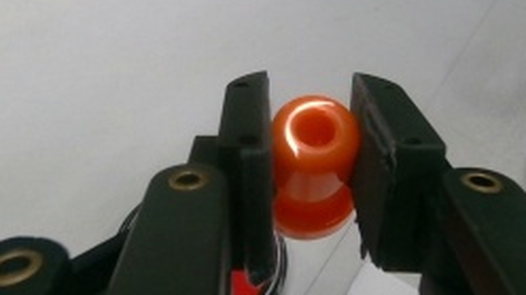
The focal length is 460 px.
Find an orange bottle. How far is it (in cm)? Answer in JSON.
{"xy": [312, 126], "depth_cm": 10.1}
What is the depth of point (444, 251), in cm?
7.4
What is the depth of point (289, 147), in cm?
9.7
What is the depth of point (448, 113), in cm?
28.5
